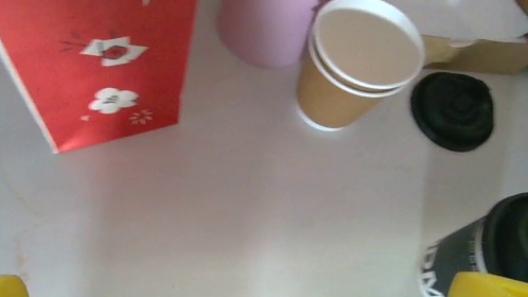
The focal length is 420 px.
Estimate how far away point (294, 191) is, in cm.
37.1
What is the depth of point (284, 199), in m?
0.367
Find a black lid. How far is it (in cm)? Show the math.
Location: (453, 104)
Opposite edges: (412, 111), (493, 111)
Apparent span = 493 - 412 = 81 px
Actual span ≈ 7.9 cm
Distance = focal length × actual span / apparent span = 420 × 7.9 / 81 = 41.0 cm
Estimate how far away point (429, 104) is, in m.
0.412
